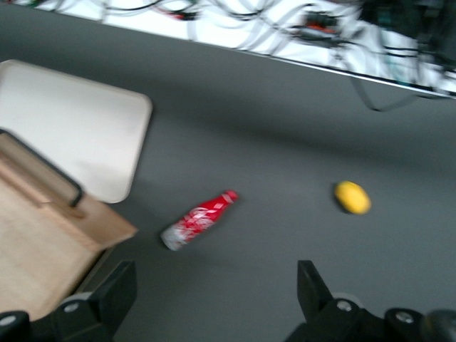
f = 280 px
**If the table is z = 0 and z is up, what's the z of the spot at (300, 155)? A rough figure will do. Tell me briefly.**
Relative to the table, the height of the spot at (300, 155) is 0 cm.

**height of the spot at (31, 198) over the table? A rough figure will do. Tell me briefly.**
The spot at (31, 198) is 31 cm above the table.

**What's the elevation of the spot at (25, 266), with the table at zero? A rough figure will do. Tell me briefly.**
Relative to the table, the height of the spot at (25, 266) is 31 cm.

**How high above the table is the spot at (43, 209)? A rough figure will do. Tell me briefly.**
Measured up from the table, the spot at (43, 209) is at 32 cm.

